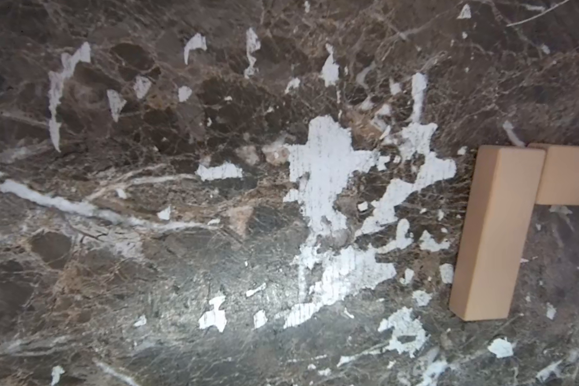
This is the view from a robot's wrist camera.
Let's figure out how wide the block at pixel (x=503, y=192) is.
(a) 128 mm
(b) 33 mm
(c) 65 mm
b
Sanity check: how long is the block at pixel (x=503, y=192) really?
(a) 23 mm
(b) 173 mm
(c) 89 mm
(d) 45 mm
c
